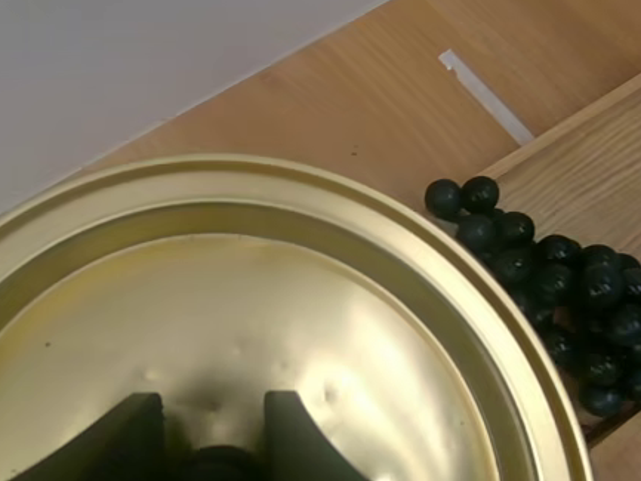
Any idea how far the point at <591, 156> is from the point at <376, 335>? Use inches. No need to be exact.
Approximately 11 inches
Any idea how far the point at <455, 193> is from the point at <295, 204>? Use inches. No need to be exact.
Approximately 8 inches
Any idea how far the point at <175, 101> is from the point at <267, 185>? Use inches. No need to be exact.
Approximately 10 inches
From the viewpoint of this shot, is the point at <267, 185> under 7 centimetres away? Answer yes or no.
No
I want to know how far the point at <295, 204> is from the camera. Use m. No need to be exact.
Approximately 0.15 metres
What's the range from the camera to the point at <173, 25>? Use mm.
Approximately 351 millimetres
